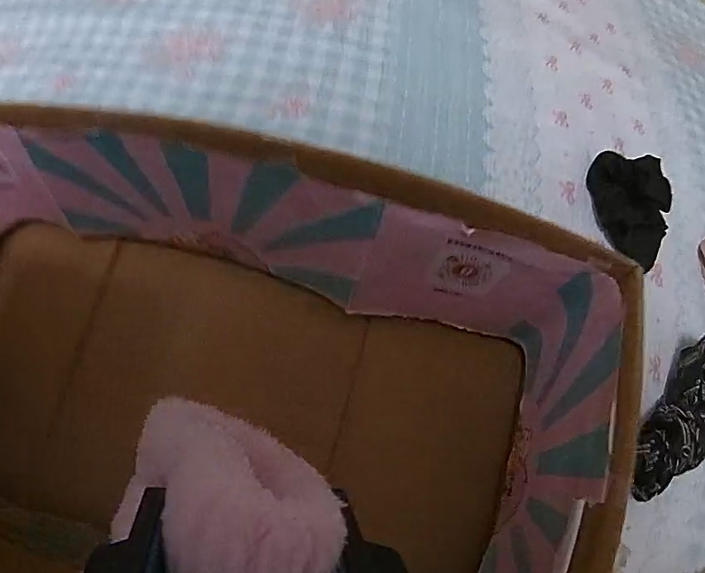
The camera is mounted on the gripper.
Question: Range to point (x=434, y=448)? Give it in millimetres. Format: JSON
Answer: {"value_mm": 225}

Question: Locate the pink toy with one point. Format: JSON
Answer: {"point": [240, 557]}

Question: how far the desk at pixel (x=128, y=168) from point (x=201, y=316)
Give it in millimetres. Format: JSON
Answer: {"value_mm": null}

Question: How far is point (x=116, y=277) from point (x=280, y=92)? Give it in millimetres. Format: JSON
Answer: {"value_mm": 150}

